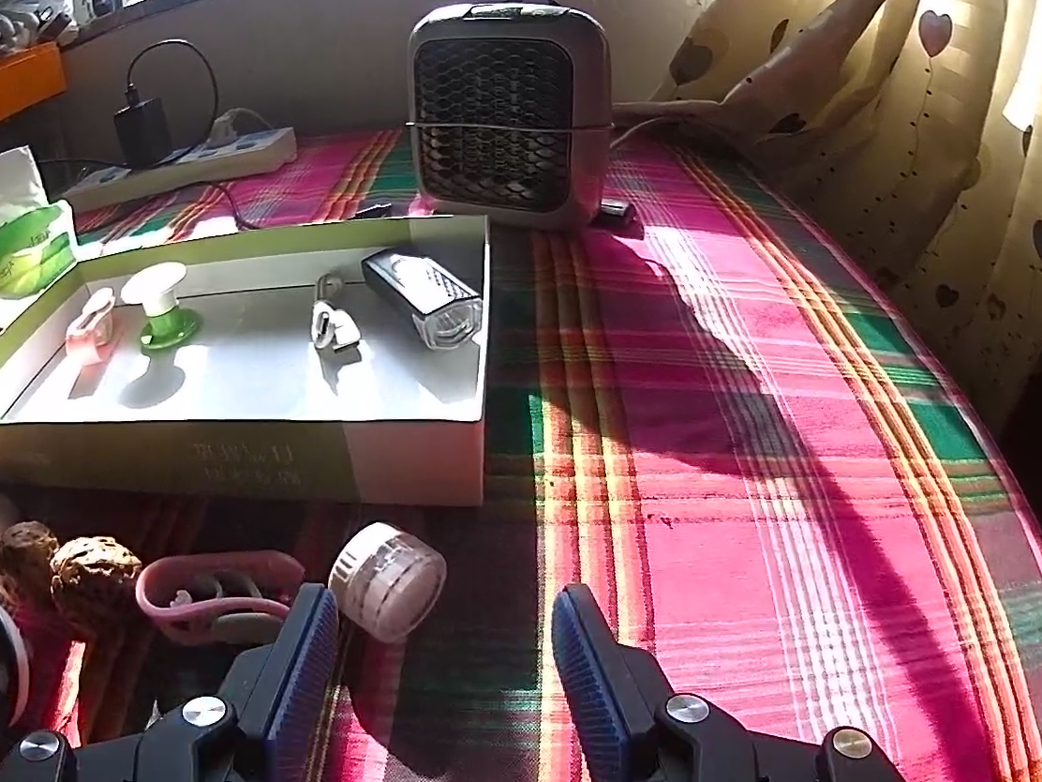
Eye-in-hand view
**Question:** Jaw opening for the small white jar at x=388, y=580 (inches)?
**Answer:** 1.1

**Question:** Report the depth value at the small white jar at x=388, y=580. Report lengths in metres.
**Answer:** 0.136

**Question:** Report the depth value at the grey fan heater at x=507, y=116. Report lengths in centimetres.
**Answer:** 26.9

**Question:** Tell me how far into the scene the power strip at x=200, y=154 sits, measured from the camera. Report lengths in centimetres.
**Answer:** 46.5

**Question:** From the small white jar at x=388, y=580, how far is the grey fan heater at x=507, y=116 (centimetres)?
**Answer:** 25.3

